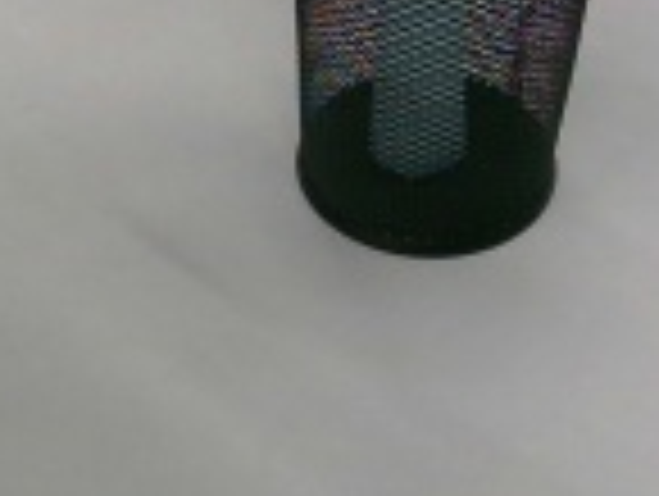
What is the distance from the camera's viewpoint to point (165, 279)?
0.296m

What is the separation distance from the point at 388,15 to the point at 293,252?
0.089 m

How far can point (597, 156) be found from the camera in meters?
0.327

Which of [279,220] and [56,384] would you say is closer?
[56,384]

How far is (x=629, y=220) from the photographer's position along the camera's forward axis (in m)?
0.309

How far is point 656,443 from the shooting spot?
0.258 meters

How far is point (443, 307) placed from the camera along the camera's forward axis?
0.287m

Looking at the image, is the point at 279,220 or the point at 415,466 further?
the point at 279,220

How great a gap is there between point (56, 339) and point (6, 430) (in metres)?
0.031

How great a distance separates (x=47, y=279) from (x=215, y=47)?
0.404 ft

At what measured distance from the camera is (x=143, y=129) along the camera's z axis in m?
0.342

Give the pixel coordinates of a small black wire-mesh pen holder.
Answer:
(447, 38)

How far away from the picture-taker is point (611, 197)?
12.39 inches

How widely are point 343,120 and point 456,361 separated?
7.2 cm

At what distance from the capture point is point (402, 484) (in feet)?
0.822

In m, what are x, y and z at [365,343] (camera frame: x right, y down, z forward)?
(0.009, 0.026, 0.279)

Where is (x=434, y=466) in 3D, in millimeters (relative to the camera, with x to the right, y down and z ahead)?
(25, 53, 254)

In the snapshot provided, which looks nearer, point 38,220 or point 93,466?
point 93,466
